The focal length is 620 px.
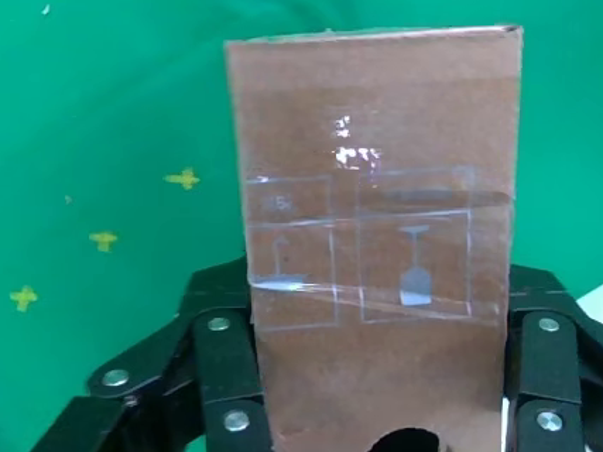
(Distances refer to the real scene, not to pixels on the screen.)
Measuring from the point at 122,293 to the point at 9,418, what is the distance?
0.117m

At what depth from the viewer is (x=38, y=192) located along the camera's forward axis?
13.74 inches

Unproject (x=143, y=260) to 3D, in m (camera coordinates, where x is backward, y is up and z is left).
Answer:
(-0.371, -0.021, 0.094)

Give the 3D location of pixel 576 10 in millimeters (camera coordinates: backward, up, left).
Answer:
(-350, 125, -160)

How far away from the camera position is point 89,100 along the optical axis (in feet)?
1.099

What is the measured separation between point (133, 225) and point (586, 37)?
0.946 feet

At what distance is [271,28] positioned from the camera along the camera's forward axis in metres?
0.333

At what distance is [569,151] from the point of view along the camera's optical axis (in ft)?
1.251

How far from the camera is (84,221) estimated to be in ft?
1.174

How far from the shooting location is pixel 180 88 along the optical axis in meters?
0.338

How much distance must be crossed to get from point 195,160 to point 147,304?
0.097 m

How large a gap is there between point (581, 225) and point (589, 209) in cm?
1.2

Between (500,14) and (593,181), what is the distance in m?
0.128

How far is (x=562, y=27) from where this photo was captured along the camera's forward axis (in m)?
0.353

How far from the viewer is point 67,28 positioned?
1.053ft

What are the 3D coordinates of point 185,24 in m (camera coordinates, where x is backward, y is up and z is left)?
(-0.327, 0.106, 0.060)

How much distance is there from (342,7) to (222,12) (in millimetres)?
64

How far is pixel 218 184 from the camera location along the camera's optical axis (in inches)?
14.16
